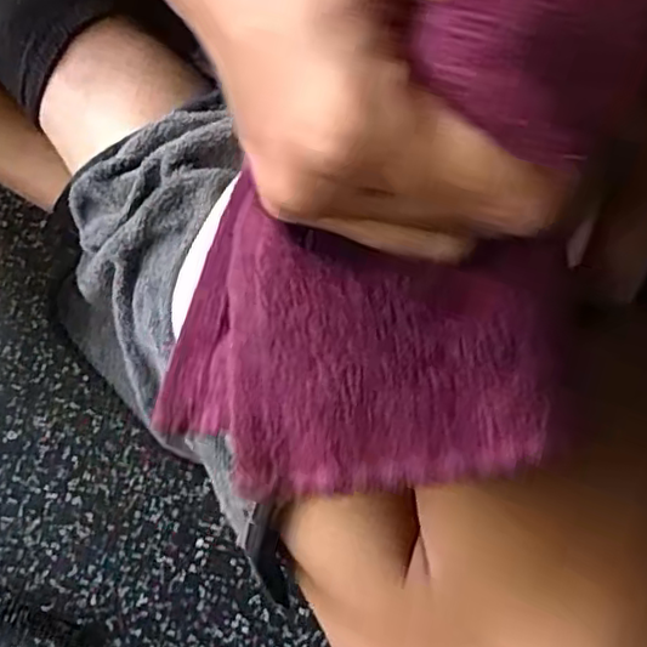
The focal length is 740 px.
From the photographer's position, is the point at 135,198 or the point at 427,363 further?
the point at 135,198

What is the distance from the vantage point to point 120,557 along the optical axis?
389 mm

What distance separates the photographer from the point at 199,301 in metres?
0.25

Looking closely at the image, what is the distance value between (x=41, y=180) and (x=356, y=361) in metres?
0.26

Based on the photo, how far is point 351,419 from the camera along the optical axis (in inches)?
8.09

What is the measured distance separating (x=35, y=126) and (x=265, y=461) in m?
0.25

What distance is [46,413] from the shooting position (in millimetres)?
405

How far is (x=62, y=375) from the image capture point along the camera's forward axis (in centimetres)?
41.1

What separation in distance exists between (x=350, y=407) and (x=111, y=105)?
0.21m

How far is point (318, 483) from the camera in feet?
0.68

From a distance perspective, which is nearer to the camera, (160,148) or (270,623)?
(160,148)

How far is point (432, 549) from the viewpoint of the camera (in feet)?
0.82

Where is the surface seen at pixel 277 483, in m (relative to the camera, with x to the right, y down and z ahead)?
(-0.014, 0.045, 0.212)

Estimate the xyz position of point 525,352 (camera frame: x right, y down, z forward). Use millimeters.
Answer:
(53, 7, 207)

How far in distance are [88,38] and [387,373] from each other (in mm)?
247

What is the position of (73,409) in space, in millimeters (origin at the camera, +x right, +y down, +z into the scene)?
(-140, 48, 407)

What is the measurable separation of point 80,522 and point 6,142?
0.680 feet

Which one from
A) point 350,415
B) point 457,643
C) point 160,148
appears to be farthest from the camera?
point 160,148

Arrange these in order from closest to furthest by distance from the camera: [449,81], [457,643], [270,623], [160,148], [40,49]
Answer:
1. [449,81]
2. [457,643]
3. [160,148]
4. [40,49]
5. [270,623]

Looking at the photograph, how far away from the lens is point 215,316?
24.9 cm

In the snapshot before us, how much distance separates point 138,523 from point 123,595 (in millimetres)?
36

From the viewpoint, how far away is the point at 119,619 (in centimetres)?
38.1
